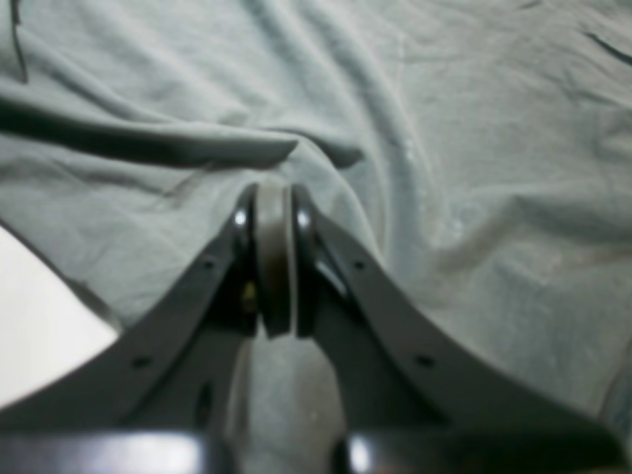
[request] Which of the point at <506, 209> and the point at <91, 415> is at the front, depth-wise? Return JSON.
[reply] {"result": "point at <91, 415>"}
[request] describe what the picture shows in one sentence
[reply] A dark, blurry gripper reaches in from the bottom over a rumpled grey-green cloth, with a bit of white surface showing at the lower left.
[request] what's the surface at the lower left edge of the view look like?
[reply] It's a plain, bright white surface.
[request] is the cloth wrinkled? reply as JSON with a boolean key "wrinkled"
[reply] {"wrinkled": true}
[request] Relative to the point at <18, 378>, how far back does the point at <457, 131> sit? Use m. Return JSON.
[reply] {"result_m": 0.059}
